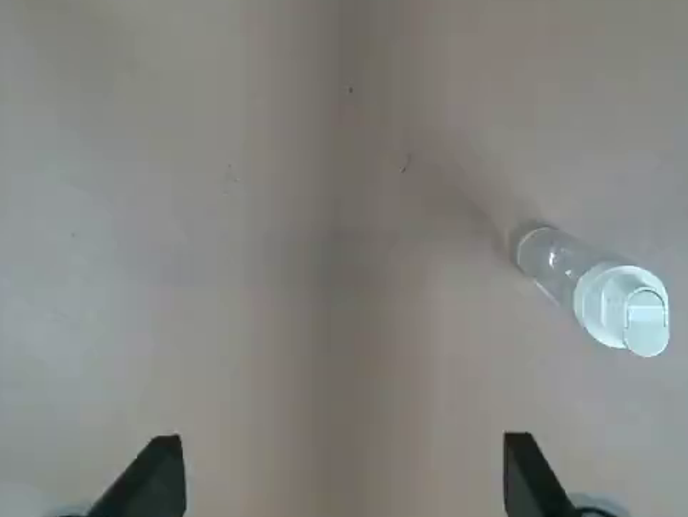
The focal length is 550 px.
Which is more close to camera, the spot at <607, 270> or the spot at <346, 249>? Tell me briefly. The spot at <607, 270>, it seems.
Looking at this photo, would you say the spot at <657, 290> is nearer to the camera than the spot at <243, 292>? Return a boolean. true
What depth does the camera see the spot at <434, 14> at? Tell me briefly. It's about 0.557 m away.
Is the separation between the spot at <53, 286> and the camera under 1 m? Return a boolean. true
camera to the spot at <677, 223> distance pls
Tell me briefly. Close to 0.569 m.
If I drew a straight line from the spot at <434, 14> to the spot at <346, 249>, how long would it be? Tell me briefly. They're about 0.263 m apart.
